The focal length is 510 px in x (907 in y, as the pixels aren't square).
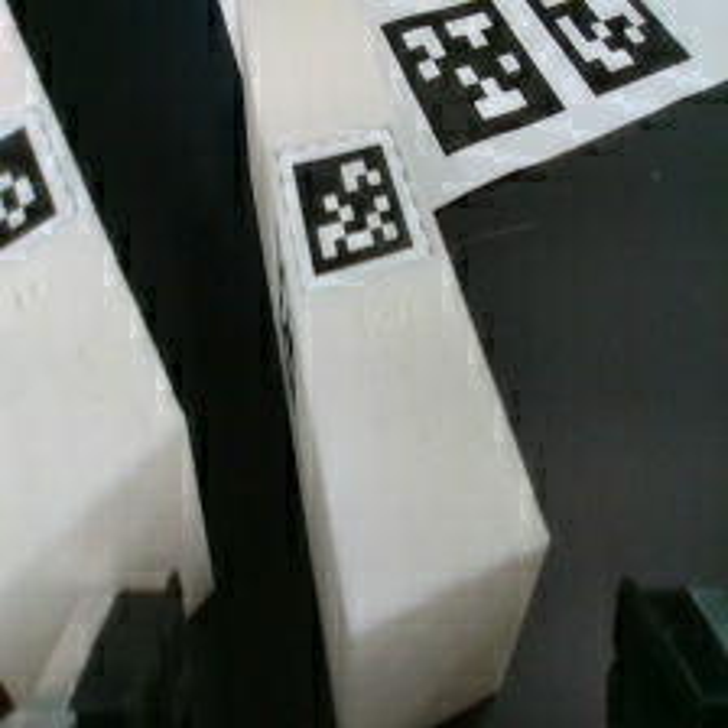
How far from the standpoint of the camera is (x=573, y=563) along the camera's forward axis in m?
0.109

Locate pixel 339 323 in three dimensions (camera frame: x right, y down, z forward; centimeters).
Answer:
(-0.5, -0.4, 9.1)

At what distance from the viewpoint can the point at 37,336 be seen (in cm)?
8.4

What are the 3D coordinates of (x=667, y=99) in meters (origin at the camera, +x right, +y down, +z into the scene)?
(0.106, -0.052, 0.183)

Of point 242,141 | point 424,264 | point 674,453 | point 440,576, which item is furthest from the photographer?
point 242,141

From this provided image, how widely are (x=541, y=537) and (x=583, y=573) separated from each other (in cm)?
3.9

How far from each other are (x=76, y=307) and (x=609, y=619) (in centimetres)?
10.5

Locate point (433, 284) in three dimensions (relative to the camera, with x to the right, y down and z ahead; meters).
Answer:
(0.012, -0.008, 0.096)

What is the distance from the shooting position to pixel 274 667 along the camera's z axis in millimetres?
97

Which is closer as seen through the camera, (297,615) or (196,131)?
(297,615)

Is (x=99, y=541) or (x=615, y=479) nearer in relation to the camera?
(x=99, y=541)

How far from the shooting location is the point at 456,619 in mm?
77

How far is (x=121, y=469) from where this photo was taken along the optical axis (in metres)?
0.076

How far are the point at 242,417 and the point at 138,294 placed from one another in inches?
1.45

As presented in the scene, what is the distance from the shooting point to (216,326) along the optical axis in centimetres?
12.9

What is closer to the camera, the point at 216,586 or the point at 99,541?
the point at 99,541

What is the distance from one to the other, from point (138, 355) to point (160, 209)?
2.71 inches

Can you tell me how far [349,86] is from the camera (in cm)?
12.3

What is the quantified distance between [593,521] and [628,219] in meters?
0.067

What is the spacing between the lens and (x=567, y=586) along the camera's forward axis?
0.107m

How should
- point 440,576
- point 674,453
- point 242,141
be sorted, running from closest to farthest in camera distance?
point 440,576
point 674,453
point 242,141

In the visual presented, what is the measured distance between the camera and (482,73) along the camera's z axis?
183 mm

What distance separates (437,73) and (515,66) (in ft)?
0.095
